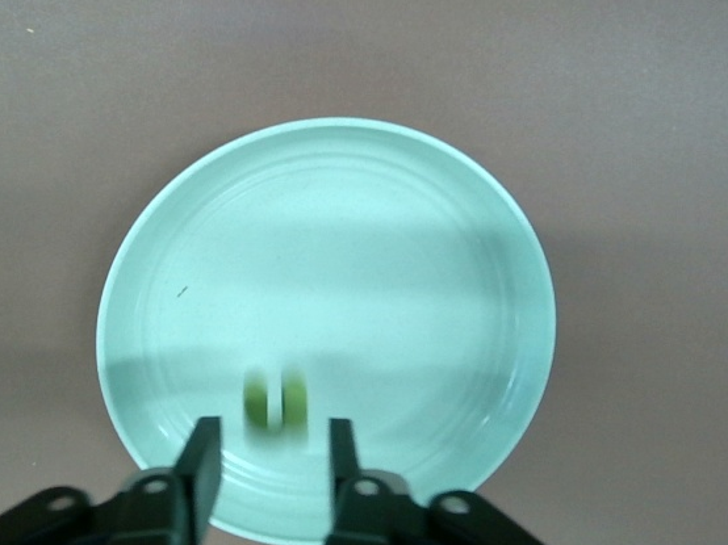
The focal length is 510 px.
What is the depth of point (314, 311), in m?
0.235
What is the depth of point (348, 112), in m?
0.220
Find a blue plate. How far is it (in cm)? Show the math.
Position in the image: (343, 252)
Endpoints: (106, 405), (539, 245)
Apparent size = √((539 − 106)² + (405 − 245)²) = 462 px
True size ≈ 19.6 cm
Depth = focal length × true size / apparent size = 510 × 19.6 / 462 = 21.6 cm
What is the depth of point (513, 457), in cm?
26.9
